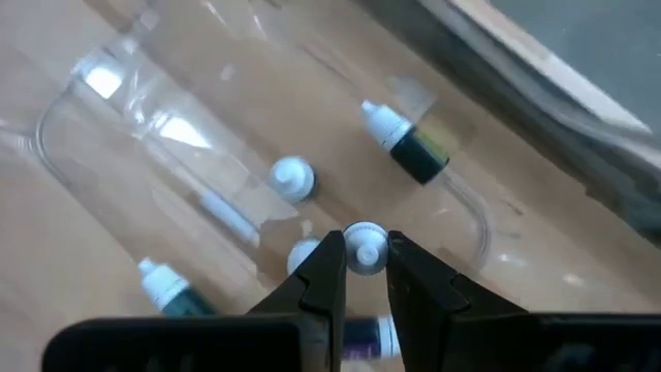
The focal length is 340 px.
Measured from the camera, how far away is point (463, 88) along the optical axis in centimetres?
17.1

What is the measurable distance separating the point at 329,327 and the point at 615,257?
170 millimetres

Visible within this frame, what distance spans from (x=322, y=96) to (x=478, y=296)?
13.5 cm

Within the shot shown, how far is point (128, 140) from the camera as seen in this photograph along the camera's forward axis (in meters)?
0.179

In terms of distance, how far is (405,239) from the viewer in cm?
9.8

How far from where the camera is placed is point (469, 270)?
165 mm

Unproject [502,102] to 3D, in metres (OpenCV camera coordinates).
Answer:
(0.084, -0.042, 0.167)

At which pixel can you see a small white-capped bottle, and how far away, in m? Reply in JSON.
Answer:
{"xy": [364, 248], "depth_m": 0.099}

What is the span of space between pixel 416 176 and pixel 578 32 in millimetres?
117

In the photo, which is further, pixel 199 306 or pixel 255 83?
pixel 255 83

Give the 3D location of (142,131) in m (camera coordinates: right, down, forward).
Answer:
(-0.104, -0.030, 0.179)

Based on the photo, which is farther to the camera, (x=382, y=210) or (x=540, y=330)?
(x=382, y=210)

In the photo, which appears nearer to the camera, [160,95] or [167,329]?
[167,329]

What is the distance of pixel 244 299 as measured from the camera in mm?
170

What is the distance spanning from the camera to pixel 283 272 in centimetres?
17.0

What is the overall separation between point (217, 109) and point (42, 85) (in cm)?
10.1

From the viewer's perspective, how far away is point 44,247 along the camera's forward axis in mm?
179

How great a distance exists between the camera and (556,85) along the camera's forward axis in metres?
0.153
